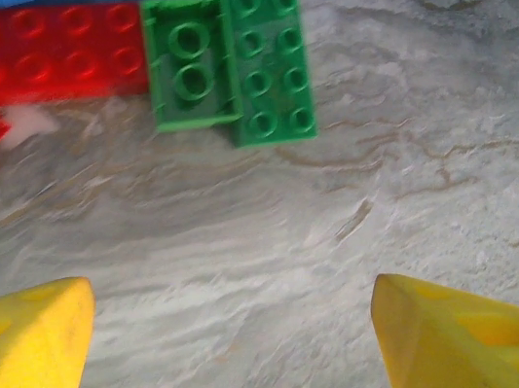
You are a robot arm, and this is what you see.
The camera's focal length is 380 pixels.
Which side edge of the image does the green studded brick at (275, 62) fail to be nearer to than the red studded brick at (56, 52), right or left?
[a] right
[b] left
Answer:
b
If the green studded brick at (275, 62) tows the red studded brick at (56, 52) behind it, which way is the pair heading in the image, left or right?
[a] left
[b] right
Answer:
b
